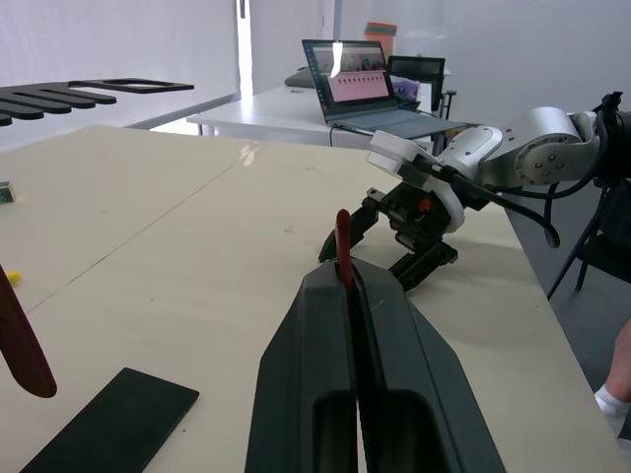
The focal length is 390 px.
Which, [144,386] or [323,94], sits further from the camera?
[323,94]

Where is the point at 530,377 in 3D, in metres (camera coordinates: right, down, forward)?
(0.143, 0.093, 0.252)

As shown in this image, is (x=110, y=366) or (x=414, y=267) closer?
(x=110, y=366)

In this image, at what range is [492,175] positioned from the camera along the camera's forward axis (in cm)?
34.4

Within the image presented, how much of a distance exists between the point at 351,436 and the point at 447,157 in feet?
1.08

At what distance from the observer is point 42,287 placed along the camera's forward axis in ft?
1.06

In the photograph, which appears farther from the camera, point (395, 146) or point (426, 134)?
point (426, 134)

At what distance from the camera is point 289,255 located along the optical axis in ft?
1.23

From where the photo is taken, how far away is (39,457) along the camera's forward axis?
0.628 feet

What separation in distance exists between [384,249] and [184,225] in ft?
0.71

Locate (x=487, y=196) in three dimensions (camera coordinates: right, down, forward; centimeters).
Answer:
(13.8, -3.1, 30.6)

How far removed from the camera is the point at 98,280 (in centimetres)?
33.3

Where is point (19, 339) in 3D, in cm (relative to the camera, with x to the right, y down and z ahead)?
(-9.9, 3.5, 12.9)

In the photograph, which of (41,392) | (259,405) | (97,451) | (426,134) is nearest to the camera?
(259,405)

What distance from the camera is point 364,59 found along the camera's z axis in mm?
1174

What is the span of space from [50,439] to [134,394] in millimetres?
44

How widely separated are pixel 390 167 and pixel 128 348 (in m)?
0.23

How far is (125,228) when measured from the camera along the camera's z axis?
1.378ft

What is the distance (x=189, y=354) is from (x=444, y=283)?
0.706 feet

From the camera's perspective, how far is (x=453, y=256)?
32.4cm

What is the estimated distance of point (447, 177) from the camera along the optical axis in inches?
11.62

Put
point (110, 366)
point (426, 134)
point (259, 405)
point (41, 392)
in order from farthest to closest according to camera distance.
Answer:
point (426, 134), point (110, 366), point (41, 392), point (259, 405)

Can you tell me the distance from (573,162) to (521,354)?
0.17 m
